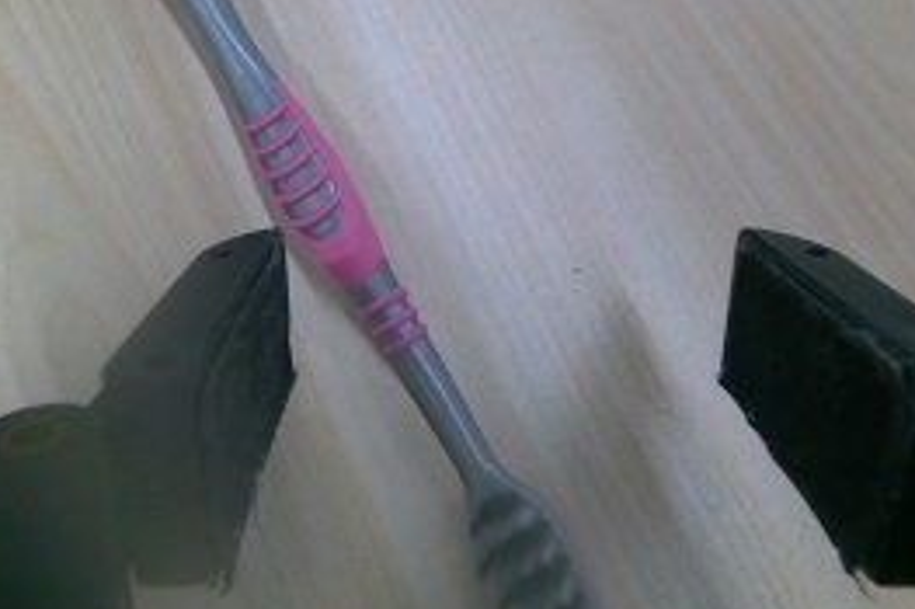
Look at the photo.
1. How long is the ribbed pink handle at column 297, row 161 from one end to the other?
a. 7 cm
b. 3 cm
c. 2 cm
b
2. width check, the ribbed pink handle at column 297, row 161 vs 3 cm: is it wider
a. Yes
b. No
b
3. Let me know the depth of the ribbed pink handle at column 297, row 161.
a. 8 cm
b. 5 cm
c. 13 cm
c
